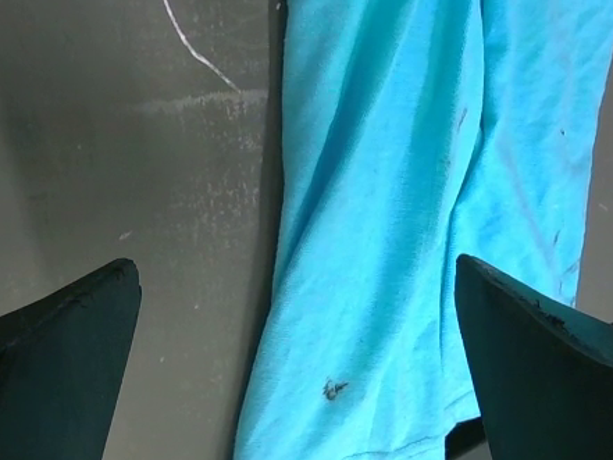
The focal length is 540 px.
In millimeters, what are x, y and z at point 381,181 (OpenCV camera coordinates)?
(29, -19, 209)

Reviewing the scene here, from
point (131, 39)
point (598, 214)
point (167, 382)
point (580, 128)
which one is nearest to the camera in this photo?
point (131, 39)

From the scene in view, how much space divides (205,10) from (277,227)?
8.2 centimetres

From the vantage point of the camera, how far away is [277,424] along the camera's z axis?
0.753 ft

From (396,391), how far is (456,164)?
11.4 cm

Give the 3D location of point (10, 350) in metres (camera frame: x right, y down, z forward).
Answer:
(-0.046, 0.019, 0.084)

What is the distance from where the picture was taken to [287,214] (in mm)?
194

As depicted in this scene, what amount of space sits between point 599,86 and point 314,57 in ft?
0.54

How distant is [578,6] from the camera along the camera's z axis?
23.6cm

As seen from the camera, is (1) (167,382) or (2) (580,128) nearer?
(1) (167,382)

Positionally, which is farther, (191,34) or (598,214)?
(598,214)

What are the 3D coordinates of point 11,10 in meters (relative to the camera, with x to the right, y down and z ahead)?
(-0.079, -0.058, 0.138)

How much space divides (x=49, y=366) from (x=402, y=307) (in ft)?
0.54

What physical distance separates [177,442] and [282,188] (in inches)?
4.27

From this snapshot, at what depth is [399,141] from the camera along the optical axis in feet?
0.68

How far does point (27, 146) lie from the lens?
152mm

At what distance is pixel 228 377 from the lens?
0.715 feet

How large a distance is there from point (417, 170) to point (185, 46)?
102 millimetres

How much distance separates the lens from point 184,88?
0.17m

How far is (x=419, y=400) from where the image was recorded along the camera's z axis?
0.28 metres

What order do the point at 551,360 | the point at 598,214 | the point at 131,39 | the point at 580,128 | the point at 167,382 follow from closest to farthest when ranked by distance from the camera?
the point at 551,360, the point at 131,39, the point at 167,382, the point at 580,128, the point at 598,214

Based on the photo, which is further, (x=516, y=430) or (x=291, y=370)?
(x=291, y=370)

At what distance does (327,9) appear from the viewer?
168 mm
